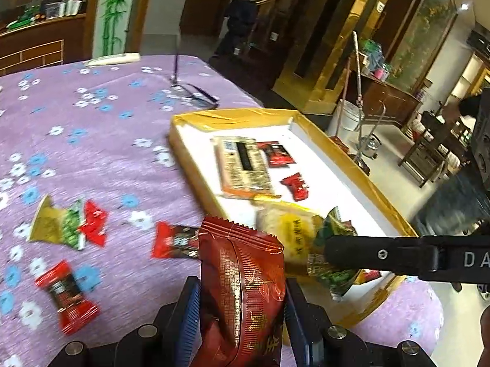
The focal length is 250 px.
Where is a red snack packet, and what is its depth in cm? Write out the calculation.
Pixel: (243, 283)
Opposite edges: (200, 303), (282, 310)
Size in pixels = √((282 - 200)² + (310 - 303)²) = 82 px
Physical size ≈ 3.5 cm
Distance = focal length × physical size / size in pixels = 250 × 3.5 / 82 = 10.7 cm
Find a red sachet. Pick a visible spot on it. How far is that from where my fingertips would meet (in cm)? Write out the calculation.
Where the fingertips would meet: at (240, 283), depth ≈ 13.1 cm
Red sachet: at (174, 241), depth ≈ 22.6 cm
Ahead = object depth - fingertip depth = 22.6 - 13.1 = 9.5 cm
Right of the fingertips ≈ -6.0 cm
Down from the fingertips ≈ -1.3 cm
Distance = √(ahead² + right² + down²) = √(9.5² + (-6.0)² + (-1.3)²) = 11.3 cm
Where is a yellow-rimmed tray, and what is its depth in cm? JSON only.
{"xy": [337, 183], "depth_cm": 37.1}
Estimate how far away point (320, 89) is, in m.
1.916
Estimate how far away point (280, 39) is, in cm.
273.4
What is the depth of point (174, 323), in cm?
8.3
